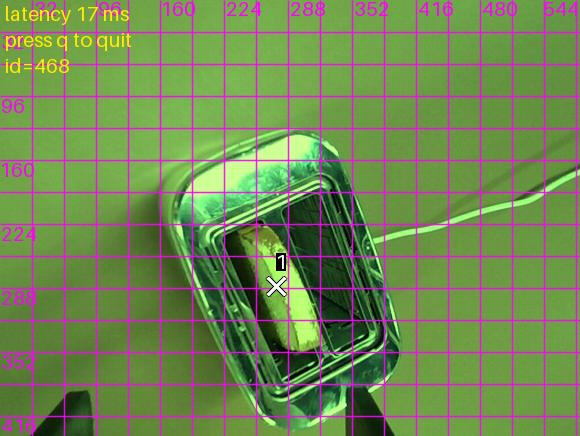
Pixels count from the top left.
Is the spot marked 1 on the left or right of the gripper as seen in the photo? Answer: right
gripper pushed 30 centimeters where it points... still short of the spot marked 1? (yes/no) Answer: no
